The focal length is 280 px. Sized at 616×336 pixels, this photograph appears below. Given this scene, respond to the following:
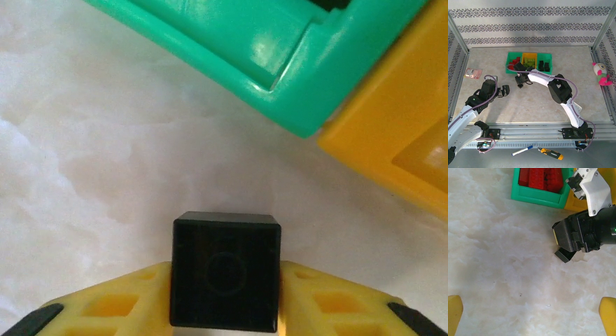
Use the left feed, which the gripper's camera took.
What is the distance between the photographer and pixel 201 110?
105mm

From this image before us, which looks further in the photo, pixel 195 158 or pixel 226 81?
pixel 195 158

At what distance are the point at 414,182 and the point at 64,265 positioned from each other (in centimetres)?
12.1

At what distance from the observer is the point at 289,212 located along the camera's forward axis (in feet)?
0.34

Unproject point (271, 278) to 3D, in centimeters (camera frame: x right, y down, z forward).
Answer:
(1.4, 3.1, 8.0)

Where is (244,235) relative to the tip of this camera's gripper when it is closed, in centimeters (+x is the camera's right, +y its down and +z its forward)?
(0.5, -1.6, -1.2)

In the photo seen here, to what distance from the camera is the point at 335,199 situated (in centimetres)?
10.2

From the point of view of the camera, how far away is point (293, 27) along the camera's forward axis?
0.188 ft

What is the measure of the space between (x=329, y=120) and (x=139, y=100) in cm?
7.2

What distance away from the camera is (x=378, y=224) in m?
0.10

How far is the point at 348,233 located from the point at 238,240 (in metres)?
0.05

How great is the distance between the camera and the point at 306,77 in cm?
5.9

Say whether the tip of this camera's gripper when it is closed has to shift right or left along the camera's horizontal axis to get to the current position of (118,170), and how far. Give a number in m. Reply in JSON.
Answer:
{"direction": "left", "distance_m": 0.041}

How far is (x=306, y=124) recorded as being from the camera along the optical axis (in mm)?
67

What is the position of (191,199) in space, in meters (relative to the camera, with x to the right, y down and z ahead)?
(-0.012, 0.011, 0.105)

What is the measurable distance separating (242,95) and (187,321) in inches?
2.61

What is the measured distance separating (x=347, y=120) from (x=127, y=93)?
82 mm

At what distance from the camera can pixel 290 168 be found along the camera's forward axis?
0.339 ft

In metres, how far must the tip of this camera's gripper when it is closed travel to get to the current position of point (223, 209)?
0.02

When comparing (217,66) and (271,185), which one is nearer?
(217,66)

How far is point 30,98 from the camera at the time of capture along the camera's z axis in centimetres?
10.9

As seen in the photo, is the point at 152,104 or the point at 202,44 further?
the point at 152,104

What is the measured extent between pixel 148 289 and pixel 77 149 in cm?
6.6

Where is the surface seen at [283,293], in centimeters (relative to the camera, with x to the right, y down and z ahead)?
(1.7, 3.6, 8.0)
